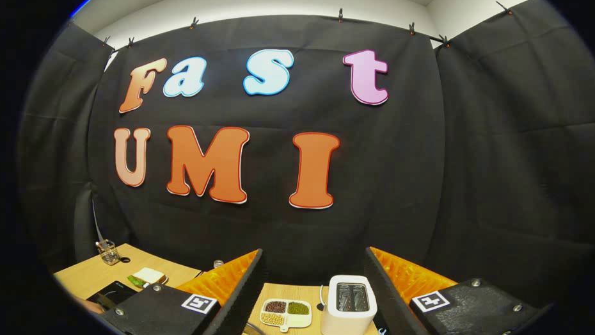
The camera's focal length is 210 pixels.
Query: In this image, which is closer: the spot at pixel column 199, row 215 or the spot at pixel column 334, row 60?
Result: spot at pixel column 334, row 60
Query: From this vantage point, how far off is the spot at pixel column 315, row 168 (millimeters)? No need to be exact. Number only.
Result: 609
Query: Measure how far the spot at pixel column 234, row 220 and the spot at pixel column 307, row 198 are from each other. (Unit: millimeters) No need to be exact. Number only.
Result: 269
